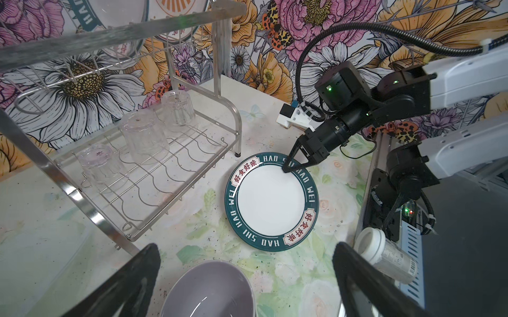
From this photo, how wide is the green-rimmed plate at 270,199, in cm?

20.0

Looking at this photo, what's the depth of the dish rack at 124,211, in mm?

381

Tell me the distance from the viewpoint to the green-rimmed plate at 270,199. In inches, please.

16.2

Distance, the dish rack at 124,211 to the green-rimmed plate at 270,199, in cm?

31.8

